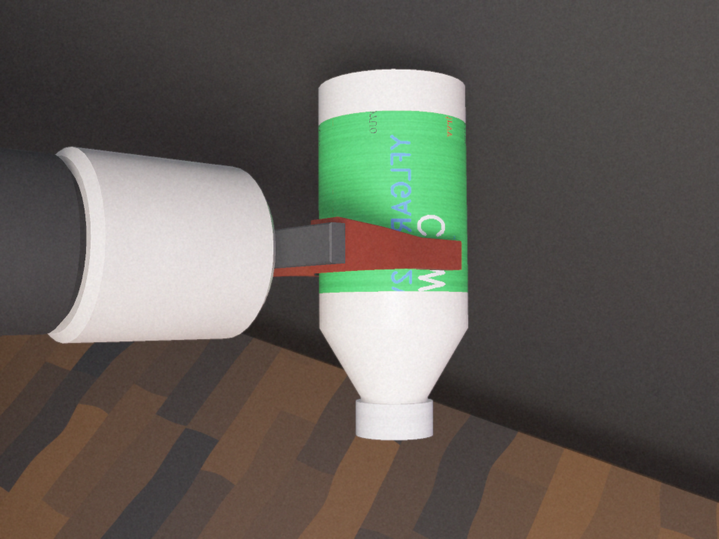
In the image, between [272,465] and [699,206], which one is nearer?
[699,206]

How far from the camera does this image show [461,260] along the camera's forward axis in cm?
30.7

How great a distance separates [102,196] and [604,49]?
0.198 meters

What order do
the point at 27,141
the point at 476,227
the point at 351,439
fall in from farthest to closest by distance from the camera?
the point at 27,141 → the point at 351,439 → the point at 476,227

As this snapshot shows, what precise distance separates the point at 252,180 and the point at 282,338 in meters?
0.439

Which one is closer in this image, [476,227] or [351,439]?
[476,227]

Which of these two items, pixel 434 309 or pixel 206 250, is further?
pixel 434 309

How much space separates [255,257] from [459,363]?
0.339 meters

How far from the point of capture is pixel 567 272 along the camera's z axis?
0.440 meters

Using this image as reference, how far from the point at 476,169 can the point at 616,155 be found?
74 mm

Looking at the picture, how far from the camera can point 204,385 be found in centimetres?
56.7

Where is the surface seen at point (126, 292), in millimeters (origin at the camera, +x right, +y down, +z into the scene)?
(-64, 6, 235)

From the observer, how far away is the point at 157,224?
9.37 inches

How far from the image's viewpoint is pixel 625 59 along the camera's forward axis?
323mm

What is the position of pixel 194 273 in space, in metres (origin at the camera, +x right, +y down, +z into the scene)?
(-0.048, 0.001, 0.246)

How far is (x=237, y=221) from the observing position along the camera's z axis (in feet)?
0.839

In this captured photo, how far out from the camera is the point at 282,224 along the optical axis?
0.555 meters

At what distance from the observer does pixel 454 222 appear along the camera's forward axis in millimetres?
317

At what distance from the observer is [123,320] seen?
24.1 centimetres

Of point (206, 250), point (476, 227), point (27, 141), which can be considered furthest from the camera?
point (27, 141)

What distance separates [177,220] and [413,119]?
106 millimetres

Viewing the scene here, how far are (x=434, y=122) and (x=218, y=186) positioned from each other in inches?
3.64

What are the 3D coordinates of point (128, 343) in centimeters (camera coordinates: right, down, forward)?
(-16.6, 5.3, 61.0)
